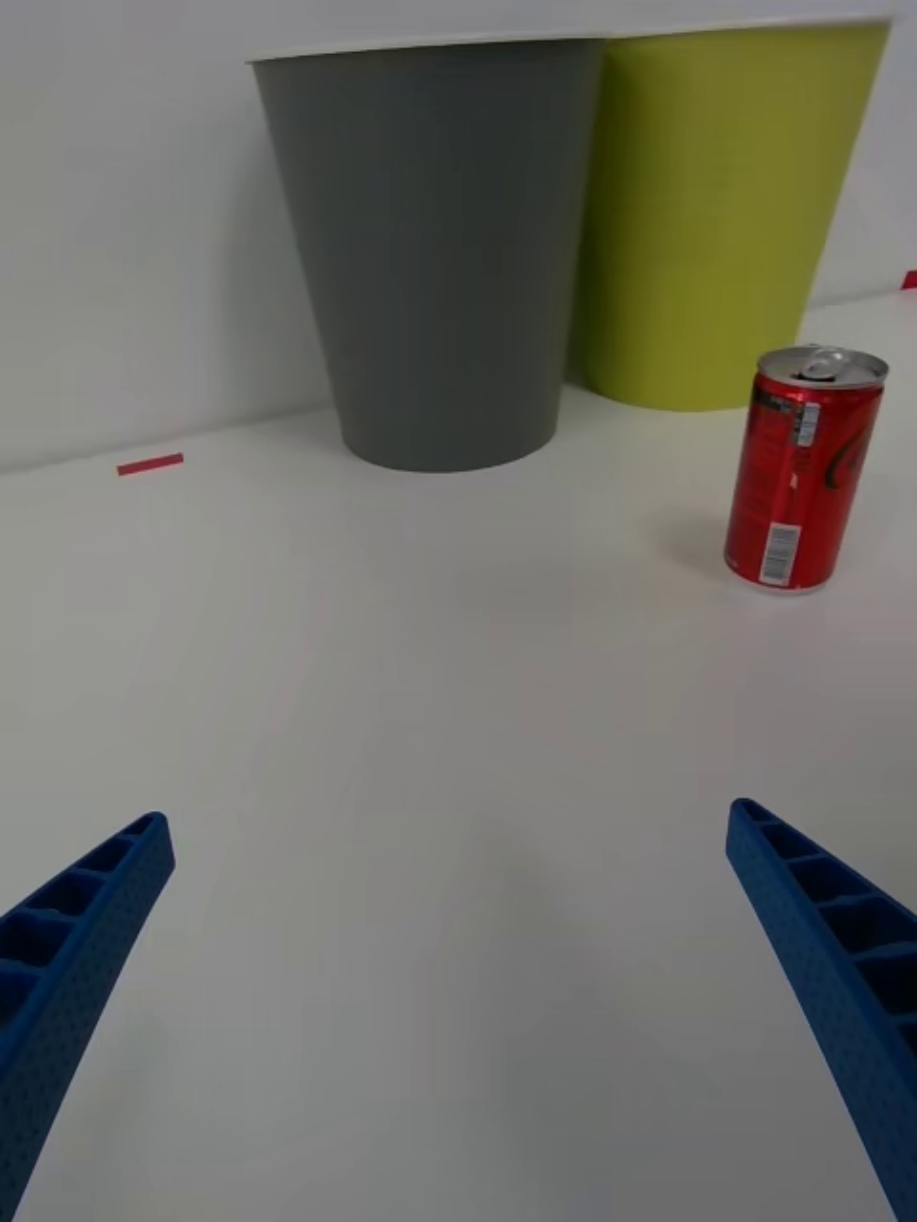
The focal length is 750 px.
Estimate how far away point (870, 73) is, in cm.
44.4
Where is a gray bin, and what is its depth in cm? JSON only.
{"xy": [436, 251], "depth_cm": 40.8}
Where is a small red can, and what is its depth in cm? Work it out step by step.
Pixel: (805, 466)
Endpoints: (773, 588), (827, 345)
Size in the image = √((827 - 773)² + (588 - 345)²) = 249 px
Actual size ≈ 11.0 cm
Distance = focal length × actual size / size in the image = 750 × 11.0 / 249 = 33.1 cm
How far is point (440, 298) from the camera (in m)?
0.424
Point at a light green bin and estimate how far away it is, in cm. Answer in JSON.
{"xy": [726, 201], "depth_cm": 46.2}
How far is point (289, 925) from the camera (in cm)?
22.1
